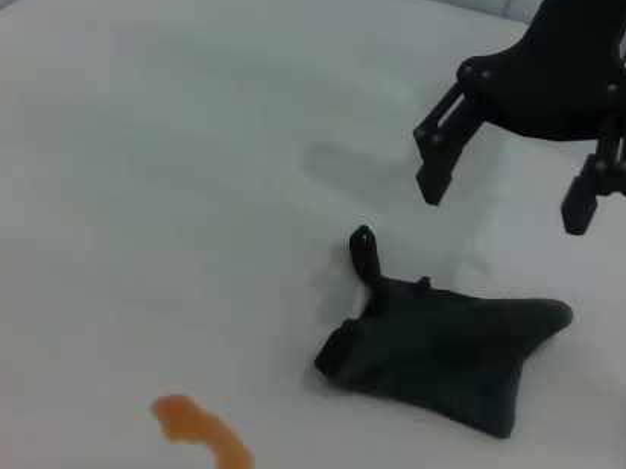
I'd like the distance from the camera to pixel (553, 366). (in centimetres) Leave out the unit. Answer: 51.9
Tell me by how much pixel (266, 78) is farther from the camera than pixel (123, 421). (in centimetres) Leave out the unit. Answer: 31.0
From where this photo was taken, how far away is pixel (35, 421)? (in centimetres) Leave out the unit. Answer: 41.3
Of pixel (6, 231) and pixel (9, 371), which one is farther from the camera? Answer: pixel (6, 231)
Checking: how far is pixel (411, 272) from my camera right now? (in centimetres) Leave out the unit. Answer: 56.1
